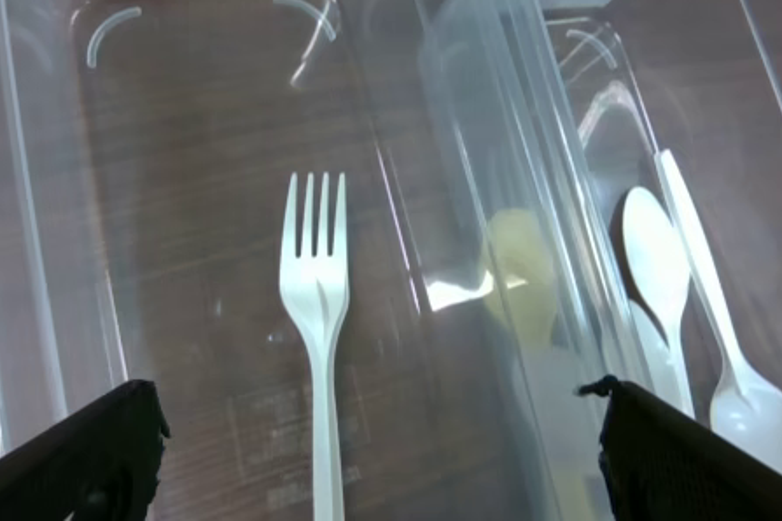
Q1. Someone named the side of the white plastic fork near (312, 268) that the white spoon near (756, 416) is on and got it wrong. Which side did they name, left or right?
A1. Left

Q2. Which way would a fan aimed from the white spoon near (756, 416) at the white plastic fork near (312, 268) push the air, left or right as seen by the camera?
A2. Left

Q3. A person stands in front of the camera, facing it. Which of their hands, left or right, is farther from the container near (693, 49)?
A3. Right

